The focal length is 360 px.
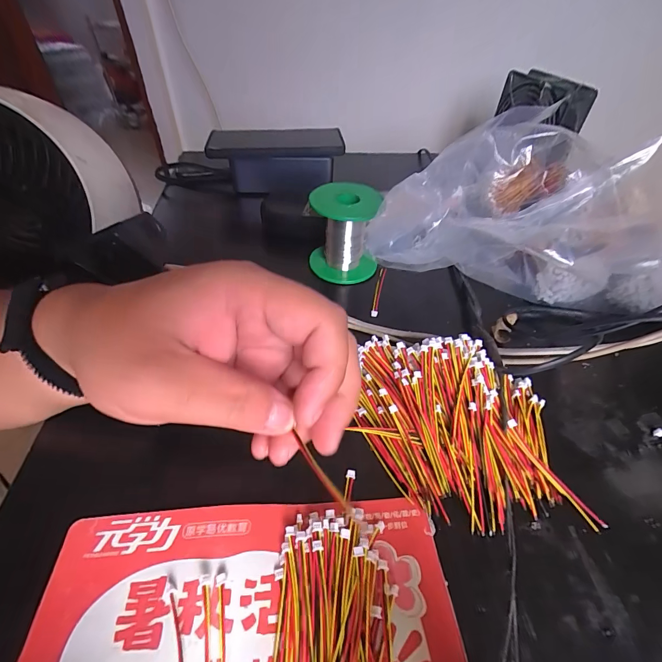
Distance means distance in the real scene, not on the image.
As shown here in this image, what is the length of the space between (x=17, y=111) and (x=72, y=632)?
1.408 feet

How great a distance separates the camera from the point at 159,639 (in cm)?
16.4

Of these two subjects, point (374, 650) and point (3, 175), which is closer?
point (374, 650)

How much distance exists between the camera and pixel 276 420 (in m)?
0.150

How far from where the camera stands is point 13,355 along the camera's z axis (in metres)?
0.181

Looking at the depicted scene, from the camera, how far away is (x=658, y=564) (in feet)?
0.637

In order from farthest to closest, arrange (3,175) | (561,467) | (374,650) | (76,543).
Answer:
(3,175) → (561,467) → (76,543) → (374,650)

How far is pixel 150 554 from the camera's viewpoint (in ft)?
0.612

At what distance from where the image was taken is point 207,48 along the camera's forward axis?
62.3 cm

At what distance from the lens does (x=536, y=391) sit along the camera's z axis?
0.262 meters

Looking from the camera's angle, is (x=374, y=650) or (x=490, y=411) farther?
(x=490, y=411)

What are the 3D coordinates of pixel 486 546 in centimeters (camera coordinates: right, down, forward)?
(8.5, 11.8, 19.7)

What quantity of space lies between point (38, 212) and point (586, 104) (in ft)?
2.049

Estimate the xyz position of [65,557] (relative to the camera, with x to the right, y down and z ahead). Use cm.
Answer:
(-13.7, 11.7, 18.5)

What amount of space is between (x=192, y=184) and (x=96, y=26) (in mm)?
1753

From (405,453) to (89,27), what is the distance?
7.349ft

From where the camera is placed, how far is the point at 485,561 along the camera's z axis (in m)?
0.192

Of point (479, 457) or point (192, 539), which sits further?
point (479, 457)

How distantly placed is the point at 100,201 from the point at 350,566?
423 millimetres

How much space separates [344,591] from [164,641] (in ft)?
0.276

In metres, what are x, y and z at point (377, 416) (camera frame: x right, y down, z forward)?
(0.032, 0.058, 0.245)

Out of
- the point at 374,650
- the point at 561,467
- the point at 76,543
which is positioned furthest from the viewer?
the point at 561,467

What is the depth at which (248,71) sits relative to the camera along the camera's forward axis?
560 millimetres
